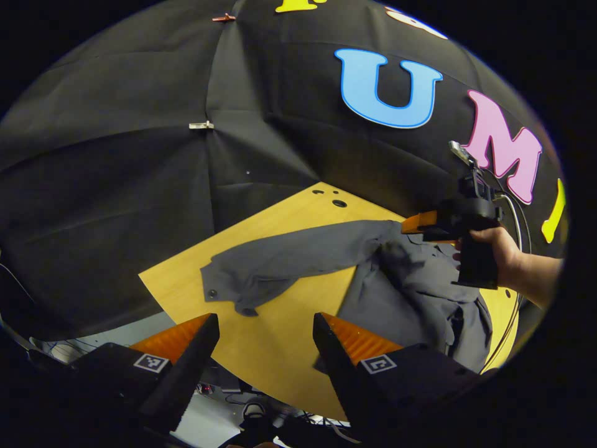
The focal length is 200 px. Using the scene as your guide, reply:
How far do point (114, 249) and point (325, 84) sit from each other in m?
1.01

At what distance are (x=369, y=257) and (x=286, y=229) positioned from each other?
21.5cm

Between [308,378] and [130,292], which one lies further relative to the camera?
[130,292]

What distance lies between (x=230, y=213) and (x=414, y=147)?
2.489 ft

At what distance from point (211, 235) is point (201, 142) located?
1.511 ft

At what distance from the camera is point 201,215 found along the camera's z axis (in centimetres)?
75.7

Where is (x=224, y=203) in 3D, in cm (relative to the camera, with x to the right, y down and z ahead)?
(-30.6, -9.8, 78.2)

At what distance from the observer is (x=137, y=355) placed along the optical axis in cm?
5.1

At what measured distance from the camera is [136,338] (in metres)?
0.57

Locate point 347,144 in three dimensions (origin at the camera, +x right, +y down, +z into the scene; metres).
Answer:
(0.178, -0.312, 0.629)

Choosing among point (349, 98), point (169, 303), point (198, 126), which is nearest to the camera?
point (169, 303)

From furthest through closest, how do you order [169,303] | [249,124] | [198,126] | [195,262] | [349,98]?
[249,124], [198,126], [349,98], [195,262], [169,303]

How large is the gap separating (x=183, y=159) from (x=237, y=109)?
1.022ft

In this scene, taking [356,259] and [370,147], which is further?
[370,147]

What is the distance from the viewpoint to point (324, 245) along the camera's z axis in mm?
459

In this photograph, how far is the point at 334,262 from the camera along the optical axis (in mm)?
411

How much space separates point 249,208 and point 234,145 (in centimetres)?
32.0

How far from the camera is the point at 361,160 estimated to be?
0.64m

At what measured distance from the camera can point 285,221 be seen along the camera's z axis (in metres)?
0.53

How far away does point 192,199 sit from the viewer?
27.55 inches

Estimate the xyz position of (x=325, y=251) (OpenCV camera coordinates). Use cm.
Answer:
(6.1, 6.9, 43.8)

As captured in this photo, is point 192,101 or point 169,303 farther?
point 192,101

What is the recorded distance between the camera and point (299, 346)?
0.24 m
